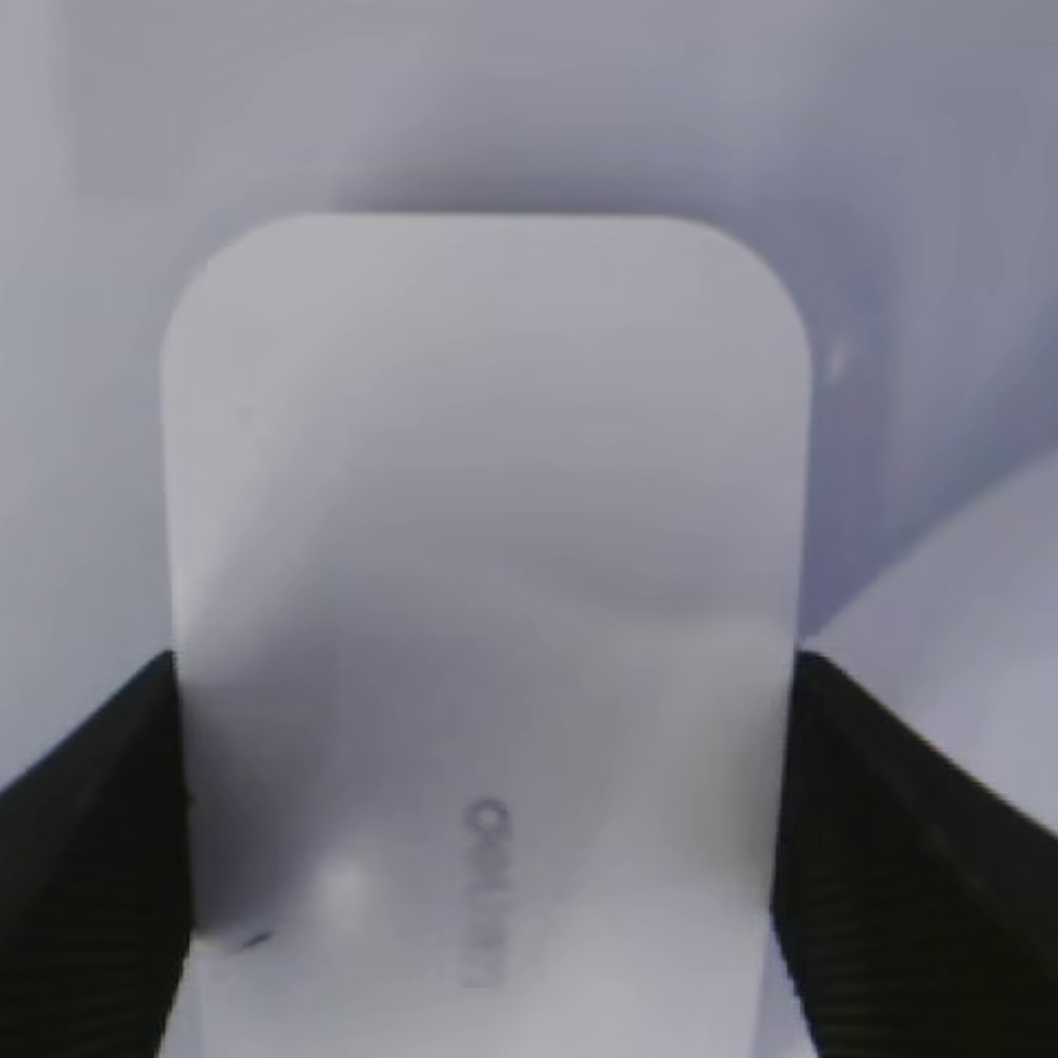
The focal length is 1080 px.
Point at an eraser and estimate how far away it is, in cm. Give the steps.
Location: (483, 486)
Edge pixels: (173, 635), (794, 635)
Apparent size = 794 − 173 = 621 px
True size ≈ 6.3 cm
Depth = focal length × true size ÷ apparent size = 1080 × 6.3 ÷ 621 = 11.0 cm
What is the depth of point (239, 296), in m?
0.103
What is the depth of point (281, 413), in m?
0.105
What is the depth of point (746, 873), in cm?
11.5
